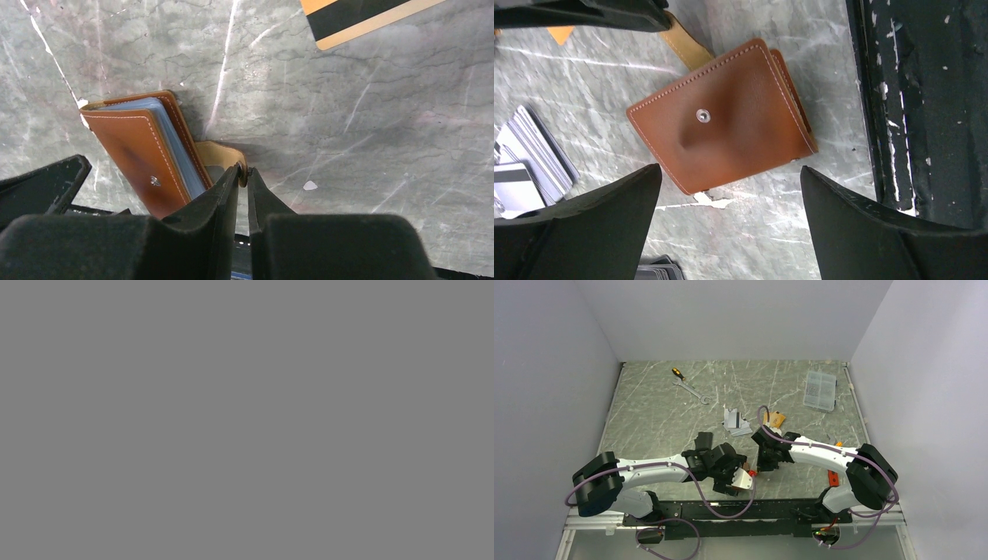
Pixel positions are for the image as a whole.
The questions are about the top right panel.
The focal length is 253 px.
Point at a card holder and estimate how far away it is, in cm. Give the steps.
Pixel: (727, 116)
Edges: (682, 25), (741, 178)
Size in the image = sqrt((741 - 682)^2 + (178 - 25)^2) = 164 px
Real size ≈ 10.4 cm
Depth = focal length * real size / size in the image = 253 * 10.4 / 164 = 16.0 cm
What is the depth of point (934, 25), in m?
0.13
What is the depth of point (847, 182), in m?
0.17
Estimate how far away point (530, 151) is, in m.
0.24
